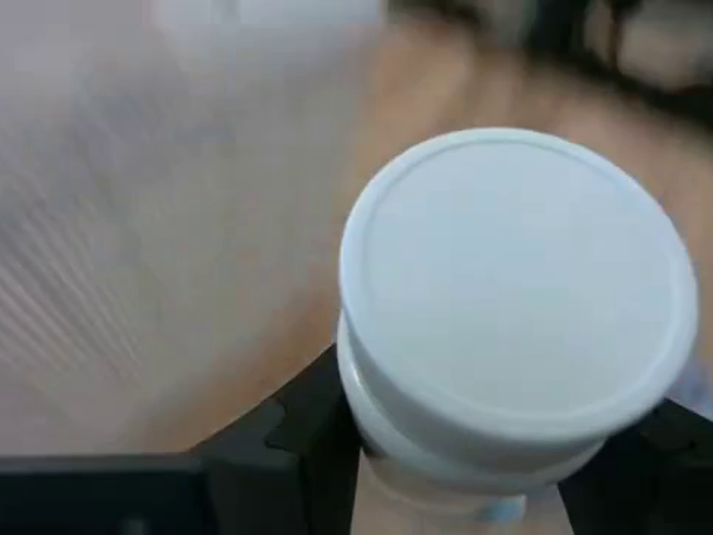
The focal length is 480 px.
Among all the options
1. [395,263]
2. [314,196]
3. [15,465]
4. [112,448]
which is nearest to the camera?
[15,465]

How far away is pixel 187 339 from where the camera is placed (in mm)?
329

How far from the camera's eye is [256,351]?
33.5cm

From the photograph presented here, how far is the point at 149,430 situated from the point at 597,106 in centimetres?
61.1

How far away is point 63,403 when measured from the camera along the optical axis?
292 mm

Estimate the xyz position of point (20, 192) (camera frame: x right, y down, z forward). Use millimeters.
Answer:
(-240, -54, 370)

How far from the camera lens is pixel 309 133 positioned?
0.480m

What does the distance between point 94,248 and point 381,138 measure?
276 millimetres

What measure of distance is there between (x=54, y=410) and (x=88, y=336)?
4.7 cm

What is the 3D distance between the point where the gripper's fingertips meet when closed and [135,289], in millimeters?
288

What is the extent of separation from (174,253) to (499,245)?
1.119ft

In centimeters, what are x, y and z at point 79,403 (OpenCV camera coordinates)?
(-15.9, 7.9, 29.4)

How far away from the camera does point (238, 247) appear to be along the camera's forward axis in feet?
1.259

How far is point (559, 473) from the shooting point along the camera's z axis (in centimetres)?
6.5

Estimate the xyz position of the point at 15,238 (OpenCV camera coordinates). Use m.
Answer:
(-0.228, -0.019, 0.347)

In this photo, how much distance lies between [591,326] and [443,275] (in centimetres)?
1.9

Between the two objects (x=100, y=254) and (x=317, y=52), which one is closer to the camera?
(x=100, y=254)

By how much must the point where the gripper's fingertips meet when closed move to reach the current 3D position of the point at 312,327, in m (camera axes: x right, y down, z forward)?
(-0.052, 0.023, 0.246)

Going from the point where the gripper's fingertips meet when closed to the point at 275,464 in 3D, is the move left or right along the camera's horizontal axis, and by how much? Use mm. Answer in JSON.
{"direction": "left", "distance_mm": 31}

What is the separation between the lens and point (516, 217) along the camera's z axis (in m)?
0.061

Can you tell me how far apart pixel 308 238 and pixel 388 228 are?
344 millimetres

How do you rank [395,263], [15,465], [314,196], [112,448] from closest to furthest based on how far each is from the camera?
[15,465], [395,263], [112,448], [314,196]

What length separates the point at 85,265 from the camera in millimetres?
344

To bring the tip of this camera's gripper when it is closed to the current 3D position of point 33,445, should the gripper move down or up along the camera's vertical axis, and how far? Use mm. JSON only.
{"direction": "down", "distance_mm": 76}

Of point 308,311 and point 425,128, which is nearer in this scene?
point 308,311

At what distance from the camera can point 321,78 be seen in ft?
1.758

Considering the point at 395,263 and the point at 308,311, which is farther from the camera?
the point at 308,311
